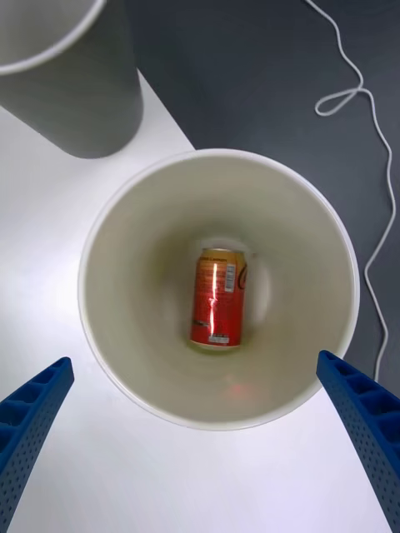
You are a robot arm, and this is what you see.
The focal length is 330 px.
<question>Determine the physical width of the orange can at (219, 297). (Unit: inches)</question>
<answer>About 2.4 inches.</answer>
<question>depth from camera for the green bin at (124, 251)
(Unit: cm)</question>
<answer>Roughly 31.4 centimetres from the viewpoint.</answer>
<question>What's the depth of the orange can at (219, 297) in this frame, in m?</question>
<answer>About 0.388 metres.</answer>
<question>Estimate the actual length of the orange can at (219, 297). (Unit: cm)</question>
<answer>My estimate is 11.6 centimetres.</answer>
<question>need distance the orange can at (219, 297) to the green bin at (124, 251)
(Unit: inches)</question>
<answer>Just about 5.2 inches.</answer>
